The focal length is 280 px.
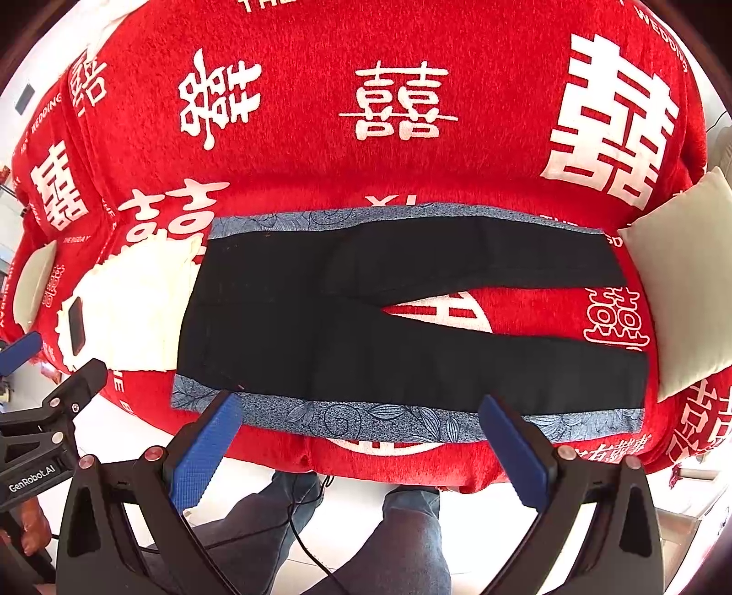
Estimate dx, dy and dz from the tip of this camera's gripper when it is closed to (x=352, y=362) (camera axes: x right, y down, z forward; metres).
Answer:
(-0.012, 0.027, 0.223)

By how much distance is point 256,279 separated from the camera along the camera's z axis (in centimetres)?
41.9

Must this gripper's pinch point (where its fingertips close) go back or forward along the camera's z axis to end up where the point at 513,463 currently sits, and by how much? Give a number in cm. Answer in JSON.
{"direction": "back", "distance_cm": 5.0}

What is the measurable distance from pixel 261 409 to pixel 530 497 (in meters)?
0.351

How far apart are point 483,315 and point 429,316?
7.8 centimetres

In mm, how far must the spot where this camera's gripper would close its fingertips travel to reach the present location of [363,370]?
222

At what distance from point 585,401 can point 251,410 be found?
0.474 m

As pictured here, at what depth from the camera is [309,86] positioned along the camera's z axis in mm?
342

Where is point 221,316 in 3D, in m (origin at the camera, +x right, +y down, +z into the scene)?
(-0.215, 0.008, 0.398)

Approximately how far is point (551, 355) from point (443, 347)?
0.543ft

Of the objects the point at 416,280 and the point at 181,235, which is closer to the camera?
the point at 416,280

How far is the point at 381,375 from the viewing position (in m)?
0.343

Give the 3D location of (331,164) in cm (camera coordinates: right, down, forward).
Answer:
(-5.2, -26.4, 45.4)

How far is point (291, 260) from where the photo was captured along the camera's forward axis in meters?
0.431

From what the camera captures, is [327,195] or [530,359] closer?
[530,359]

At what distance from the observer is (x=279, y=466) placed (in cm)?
37.7

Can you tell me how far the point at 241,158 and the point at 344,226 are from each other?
24.9 centimetres

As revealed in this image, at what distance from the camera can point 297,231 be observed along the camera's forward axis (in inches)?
18.05

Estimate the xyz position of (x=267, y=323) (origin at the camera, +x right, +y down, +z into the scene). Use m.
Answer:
(-0.132, 0.017, 0.389)

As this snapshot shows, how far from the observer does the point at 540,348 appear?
330 mm

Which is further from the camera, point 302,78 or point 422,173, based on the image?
point 422,173

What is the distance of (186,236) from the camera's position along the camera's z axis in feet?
1.614

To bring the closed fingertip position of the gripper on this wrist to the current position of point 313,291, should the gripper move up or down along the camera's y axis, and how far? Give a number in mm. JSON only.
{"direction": "up", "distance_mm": 65}

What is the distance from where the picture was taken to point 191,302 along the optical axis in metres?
0.413

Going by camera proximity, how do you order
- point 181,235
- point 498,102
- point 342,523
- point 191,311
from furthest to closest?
point 342,523 > point 181,235 > point 191,311 > point 498,102

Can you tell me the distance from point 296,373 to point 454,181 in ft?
1.378

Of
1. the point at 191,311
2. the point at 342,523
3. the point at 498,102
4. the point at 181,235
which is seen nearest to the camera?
the point at 498,102
